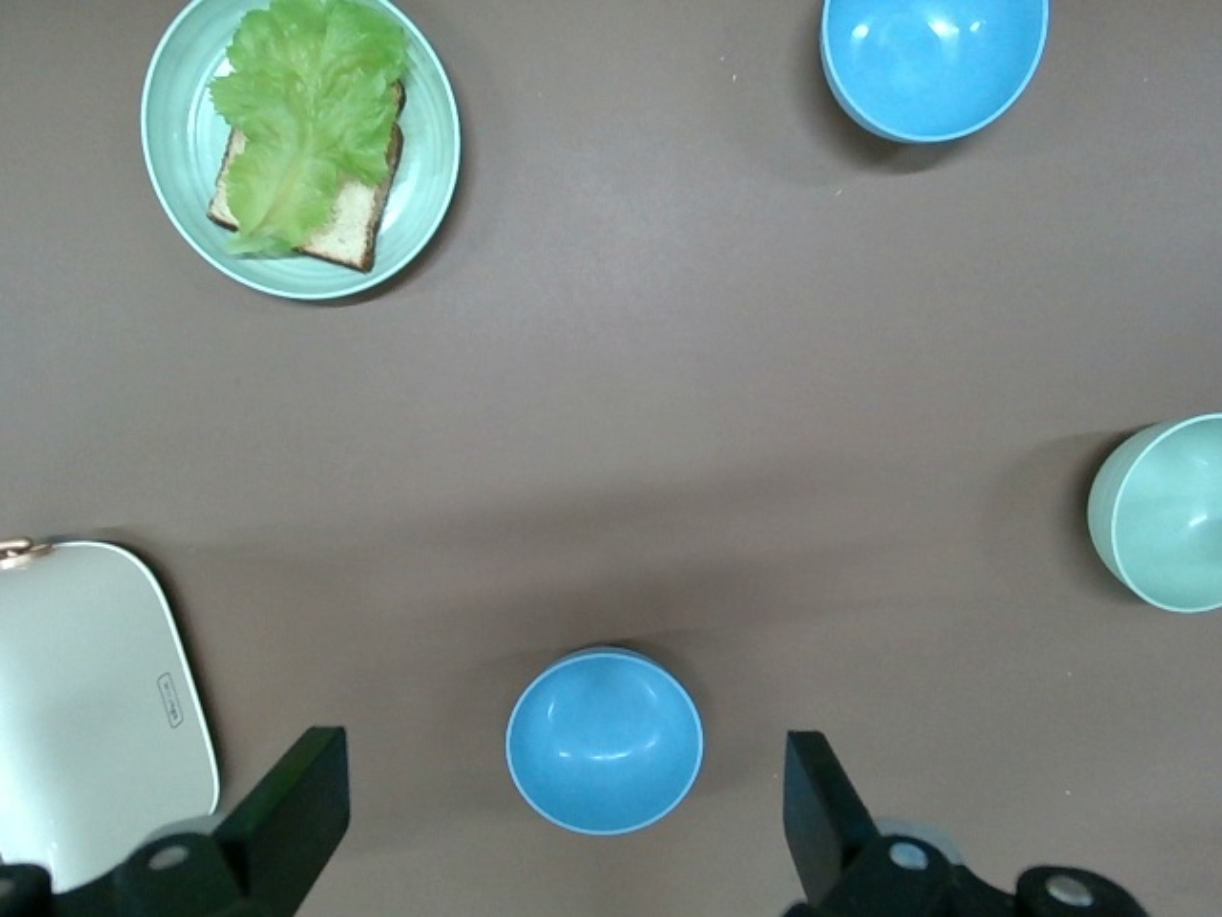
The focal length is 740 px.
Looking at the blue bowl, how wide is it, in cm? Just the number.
13.0

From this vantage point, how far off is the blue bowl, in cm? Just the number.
54.4

